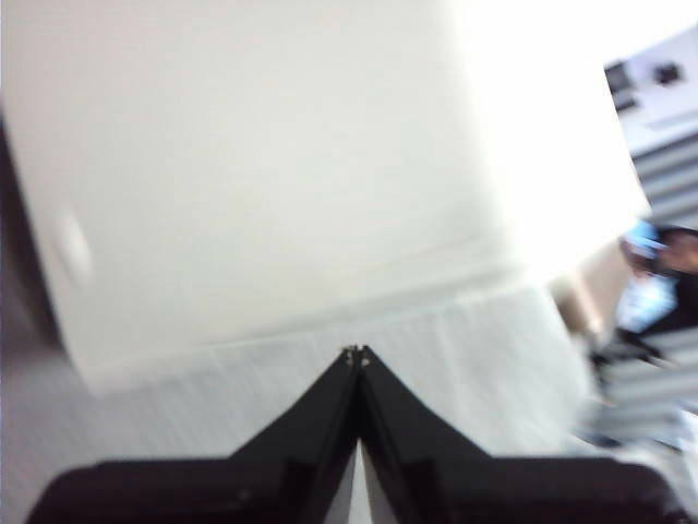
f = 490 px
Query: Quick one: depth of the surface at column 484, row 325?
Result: 59.3 cm
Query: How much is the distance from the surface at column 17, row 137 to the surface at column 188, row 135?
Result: 6.2 cm
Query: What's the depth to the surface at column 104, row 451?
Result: 22.0 cm
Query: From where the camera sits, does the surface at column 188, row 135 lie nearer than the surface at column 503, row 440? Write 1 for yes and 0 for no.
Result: 1
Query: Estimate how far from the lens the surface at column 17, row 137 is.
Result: 18.7 cm
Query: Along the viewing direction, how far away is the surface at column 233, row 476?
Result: 5.5 cm
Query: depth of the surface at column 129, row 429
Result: 23.1 cm
